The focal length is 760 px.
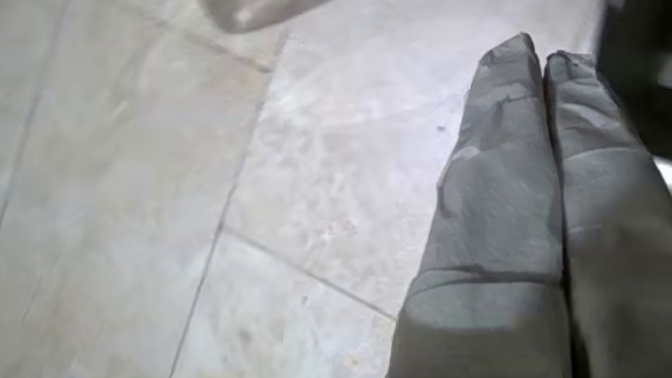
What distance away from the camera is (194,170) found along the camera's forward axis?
96.8 centimetres

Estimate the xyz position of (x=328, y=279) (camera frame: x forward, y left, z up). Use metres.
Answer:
(0.891, 0.003, -0.101)

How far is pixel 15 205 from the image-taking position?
3.639ft

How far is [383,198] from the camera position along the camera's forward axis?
2.782ft

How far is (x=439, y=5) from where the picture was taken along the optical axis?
2.612 feet

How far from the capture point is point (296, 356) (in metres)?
0.920

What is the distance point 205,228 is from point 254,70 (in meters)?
0.200

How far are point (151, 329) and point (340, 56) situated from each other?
16.56 inches

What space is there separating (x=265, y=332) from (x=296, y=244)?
11.4 cm

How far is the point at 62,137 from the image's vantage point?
1065mm

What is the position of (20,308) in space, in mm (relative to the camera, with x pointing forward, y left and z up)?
(1115, 406, -153)

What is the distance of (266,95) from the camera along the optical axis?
0.912 metres

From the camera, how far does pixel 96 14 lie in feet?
3.379

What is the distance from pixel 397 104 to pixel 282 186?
17.3 centimetres

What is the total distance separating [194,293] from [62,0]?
426mm

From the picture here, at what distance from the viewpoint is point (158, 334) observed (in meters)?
1.010

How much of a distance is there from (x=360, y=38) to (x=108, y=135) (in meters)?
0.373

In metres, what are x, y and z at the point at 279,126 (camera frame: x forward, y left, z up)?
(0.906, 0.061, 0.072)
